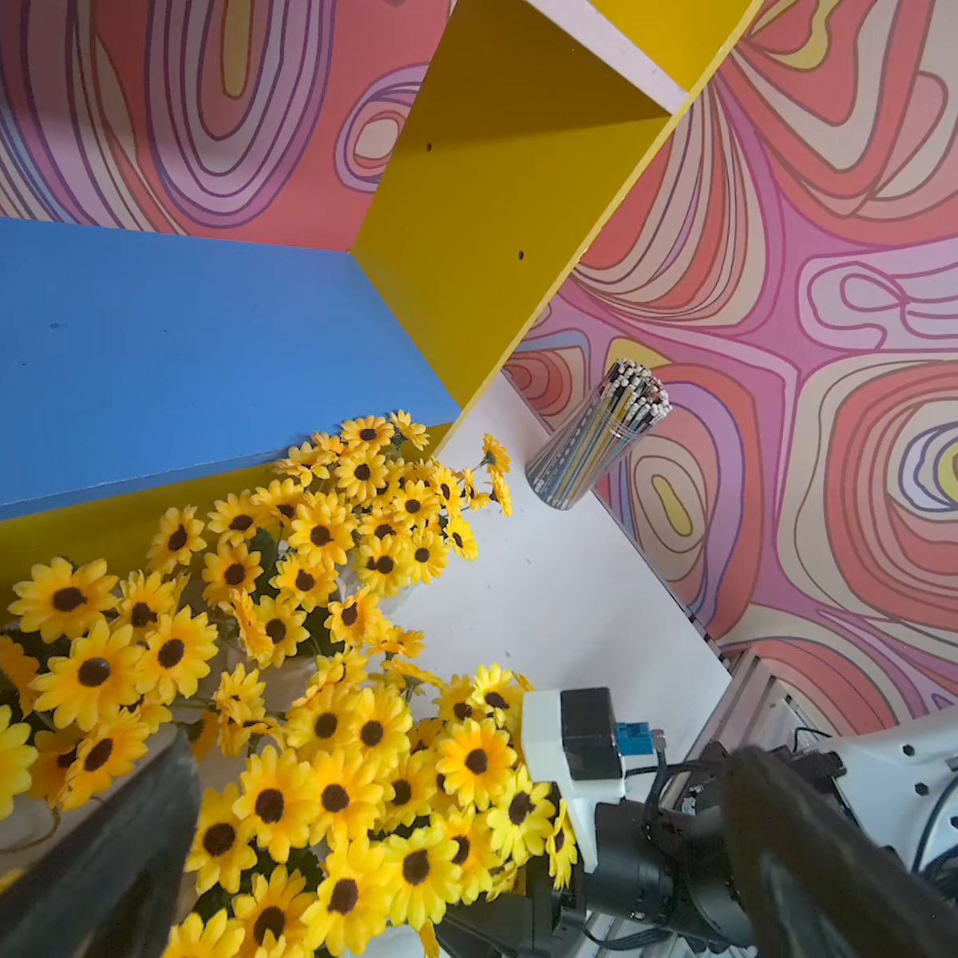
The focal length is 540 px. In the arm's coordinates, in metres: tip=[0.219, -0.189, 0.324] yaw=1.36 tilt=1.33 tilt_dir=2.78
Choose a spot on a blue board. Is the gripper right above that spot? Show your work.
Blue board: at (62, 364)
Going straight down, the gripper lands at: (232, 921)
Offset right in the picture ≈ -0.155 m
Offset up in the picture ≈ 0.221 m
Picture right, in the arm's axes = (cos(yaw), sin(yaw)) = (cos(1.36), sin(1.36)) = (0.209, 0.978)
Picture up, in the arm's axes = (-sin(yaw), cos(yaw)) = (-0.978, 0.209)
Move = offset right × picture right + offset up × picture up = -0.155 × (0.209, 0.978) + 0.221 × (-0.978, 0.209) = (-0.249, -0.105) m
Goal = tip + move = (0.219, -0.189) + (-0.249, -0.105) = (-0.030, -0.294) m
Length of the move = √((-0.249)² + (-0.105)²) = 0.270 m
Lined up (within 0.02 m)? 0.270 ≥ 0.02, so no
